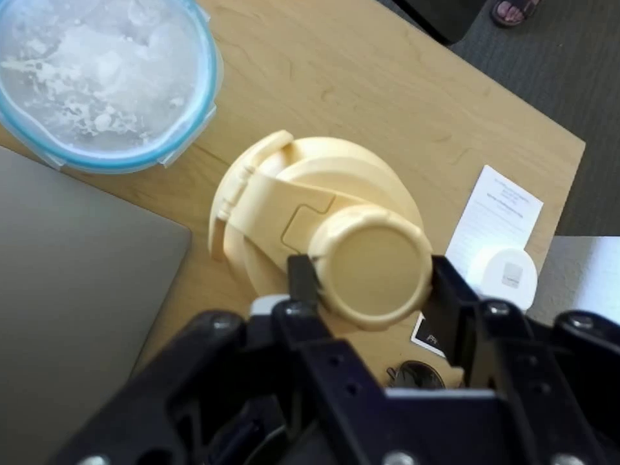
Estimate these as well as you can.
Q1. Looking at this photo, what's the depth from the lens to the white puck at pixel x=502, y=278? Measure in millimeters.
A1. 539

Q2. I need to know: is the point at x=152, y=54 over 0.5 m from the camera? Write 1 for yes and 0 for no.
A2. 0

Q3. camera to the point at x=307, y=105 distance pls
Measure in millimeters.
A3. 478

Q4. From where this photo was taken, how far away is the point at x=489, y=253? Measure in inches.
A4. 21.4

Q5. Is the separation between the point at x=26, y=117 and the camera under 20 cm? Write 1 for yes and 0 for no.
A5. 0

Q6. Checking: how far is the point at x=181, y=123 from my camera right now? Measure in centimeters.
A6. 35.4

